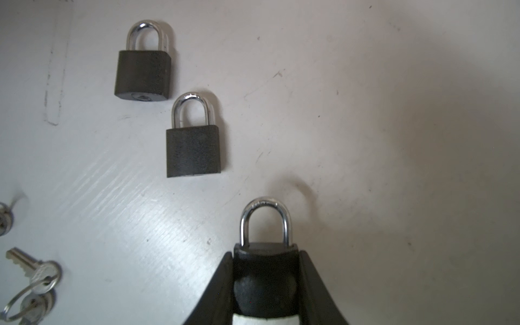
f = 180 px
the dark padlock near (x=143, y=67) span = 5.3 cm.
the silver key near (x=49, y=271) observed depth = 11.6 cm.
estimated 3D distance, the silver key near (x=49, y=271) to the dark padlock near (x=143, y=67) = 13.5 cm.
